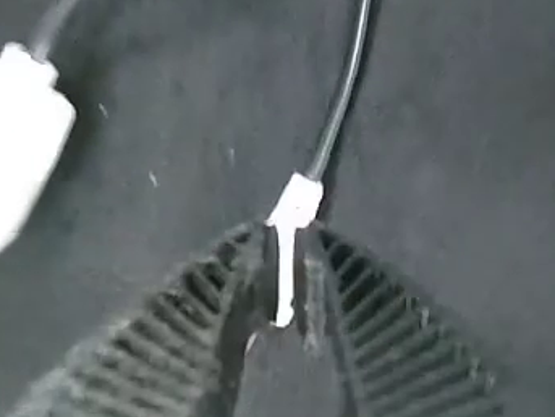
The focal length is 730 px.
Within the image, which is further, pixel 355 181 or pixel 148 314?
pixel 355 181

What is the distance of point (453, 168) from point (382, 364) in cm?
11.5

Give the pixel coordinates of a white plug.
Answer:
(295, 225)

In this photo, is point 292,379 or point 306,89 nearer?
point 306,89

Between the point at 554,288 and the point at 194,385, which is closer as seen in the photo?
the point at 194,385

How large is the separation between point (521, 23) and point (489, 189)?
0.046m

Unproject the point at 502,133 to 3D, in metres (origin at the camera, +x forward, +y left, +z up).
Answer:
(0.197, -0.062, 0.020)

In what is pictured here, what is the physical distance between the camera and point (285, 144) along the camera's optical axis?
20.3 centimetres

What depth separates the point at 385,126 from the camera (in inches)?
7.85

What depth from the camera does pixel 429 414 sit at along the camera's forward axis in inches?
3.47

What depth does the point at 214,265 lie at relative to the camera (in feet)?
0.383

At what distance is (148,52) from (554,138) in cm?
11.3

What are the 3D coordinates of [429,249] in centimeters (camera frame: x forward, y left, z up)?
(20.7, -4.3, -1.2)

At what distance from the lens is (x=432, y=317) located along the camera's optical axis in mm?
103

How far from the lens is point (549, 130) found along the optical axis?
0.195 m

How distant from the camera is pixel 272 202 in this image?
0.208 meters

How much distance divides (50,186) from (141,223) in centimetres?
2.7

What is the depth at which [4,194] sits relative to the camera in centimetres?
19.9
